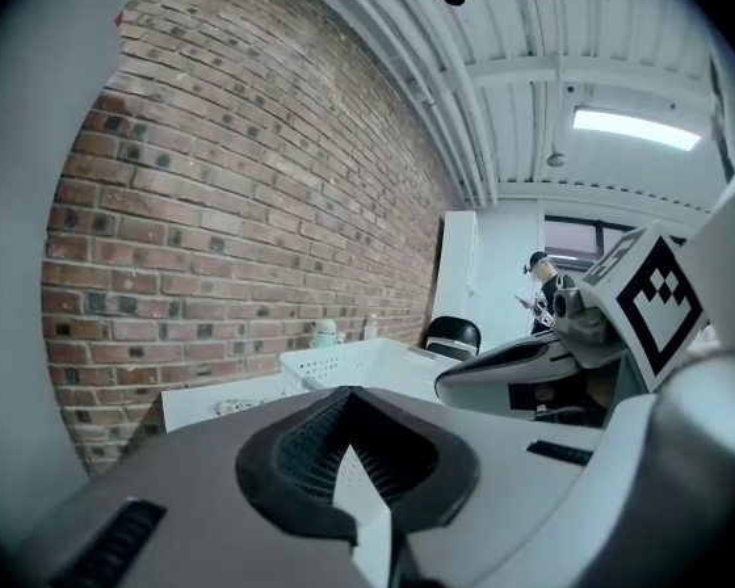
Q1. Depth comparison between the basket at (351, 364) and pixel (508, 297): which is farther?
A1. pixel (508, 297)

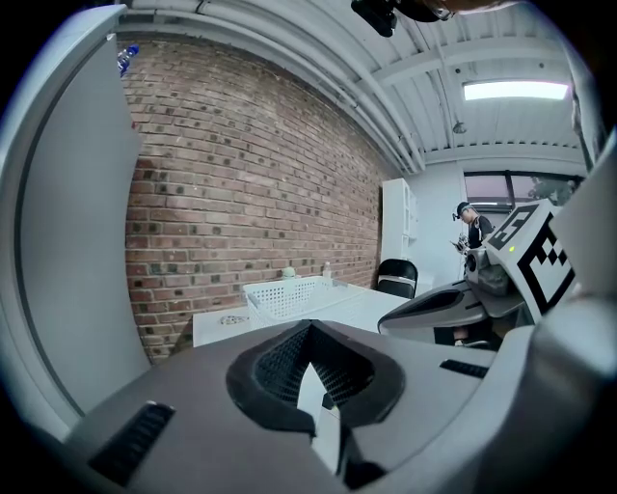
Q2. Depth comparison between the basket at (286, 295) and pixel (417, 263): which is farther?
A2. pixel (417, 263)

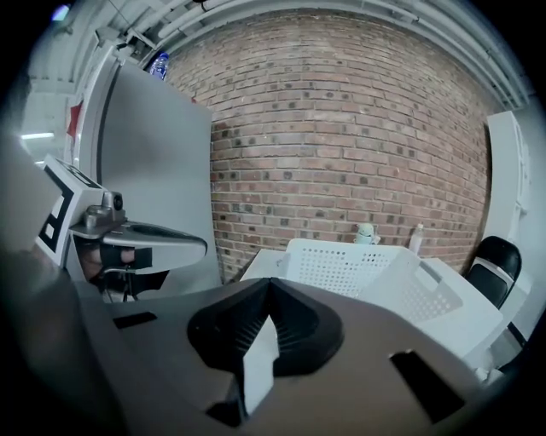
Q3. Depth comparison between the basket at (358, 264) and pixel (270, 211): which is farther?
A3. pixel (270, 211)

